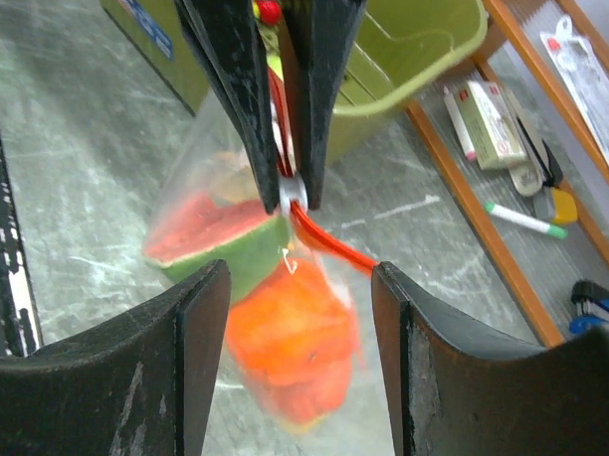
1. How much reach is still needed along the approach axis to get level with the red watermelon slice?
The remaining forward travel before the fingers are even with the red watermelon slice is 3.0 centimetres.
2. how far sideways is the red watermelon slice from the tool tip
Lining my fingers up with the red watermelon slice takes a sideways move of 2.4 centimetres left.
